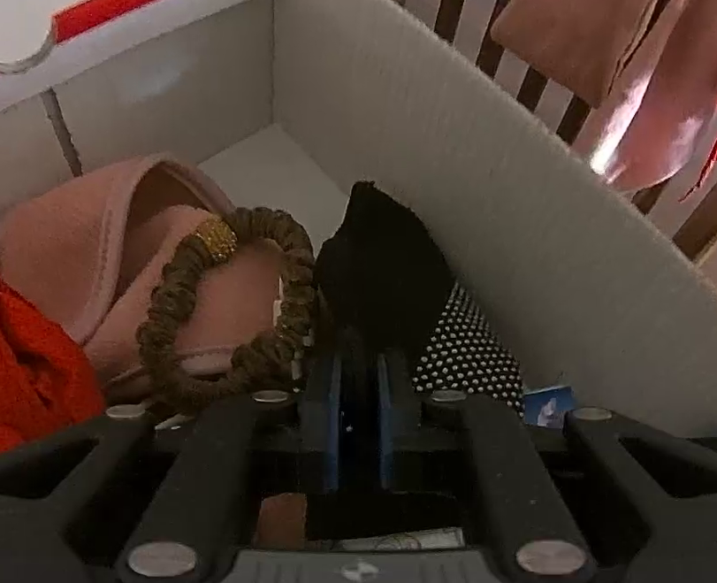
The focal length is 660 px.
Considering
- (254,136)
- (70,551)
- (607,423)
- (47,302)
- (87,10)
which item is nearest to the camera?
(70,551)

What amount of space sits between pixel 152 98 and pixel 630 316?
0.637ft

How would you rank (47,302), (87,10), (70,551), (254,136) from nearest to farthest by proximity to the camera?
(70,551) < (87,10) < (47,302) < (254,136)

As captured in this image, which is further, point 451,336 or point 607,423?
point 451,336

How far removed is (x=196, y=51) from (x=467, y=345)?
0.502 ft

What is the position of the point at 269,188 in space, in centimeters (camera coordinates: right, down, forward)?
(-4.0, -4.6, 29.4)

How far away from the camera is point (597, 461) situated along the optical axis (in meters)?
0.08

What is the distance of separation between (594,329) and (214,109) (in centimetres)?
18.2

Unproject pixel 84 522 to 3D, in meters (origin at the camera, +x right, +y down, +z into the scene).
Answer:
(-0.031, 0.027, 0.069)

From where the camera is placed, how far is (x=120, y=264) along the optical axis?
221 mm

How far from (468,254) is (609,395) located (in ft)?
0.24

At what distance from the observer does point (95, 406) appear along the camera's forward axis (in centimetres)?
17.0

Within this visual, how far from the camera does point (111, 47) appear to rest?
214 millimetres

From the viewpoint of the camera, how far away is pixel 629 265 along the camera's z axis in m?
0.17

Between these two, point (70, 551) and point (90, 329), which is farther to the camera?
point (90, 329)

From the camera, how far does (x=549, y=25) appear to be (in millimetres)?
529

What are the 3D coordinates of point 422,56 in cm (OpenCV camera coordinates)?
(2.0, -7.5, 20.2)

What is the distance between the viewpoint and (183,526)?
67mm

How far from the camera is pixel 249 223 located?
0.748ft

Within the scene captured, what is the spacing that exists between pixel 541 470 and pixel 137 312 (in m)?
0.16

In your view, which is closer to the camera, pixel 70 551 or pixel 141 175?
pixel 70 551

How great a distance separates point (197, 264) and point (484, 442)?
0.15 m

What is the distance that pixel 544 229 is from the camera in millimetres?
199
